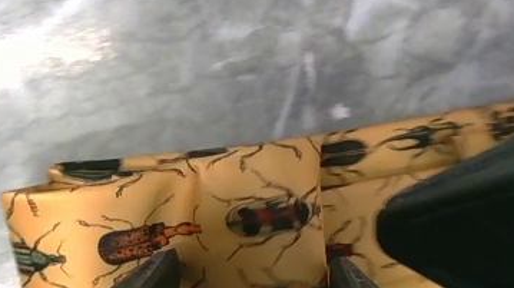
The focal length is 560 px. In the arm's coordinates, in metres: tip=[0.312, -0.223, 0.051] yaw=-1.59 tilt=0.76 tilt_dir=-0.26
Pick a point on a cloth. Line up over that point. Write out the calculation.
Cloth: pixel (254, 218)
Going straight down, the gripper lands at: (253, 268)
Offset right in the image ≈ -0.001 m
Offset up in the image ≈ 0.014 m
Image right, in the arm's axes = (cos(yaw), sin(yaw)) = (cos(-1.59), sin(-1.59)) = (-0.019, -1.000)
Image up, in the arm's axes = (-sin(yaw), cos(yaw)) = (1.000, -0.019)
Move = offset right × image right + offset up × image up = -0.001 × (-0.019, -1.000) + 0.014 × (1.000, -0.019) = (0.014, 0.001) m
New position = tip + move = (0.312, -0.223) + (0.014, 0.001) = (0.326, -0.222) m
Distance to move = √(0.014² + 0.001²) = 0.014 m
Lined up before moving (within 0.02 m)? 0.014 < 0.02, so yes
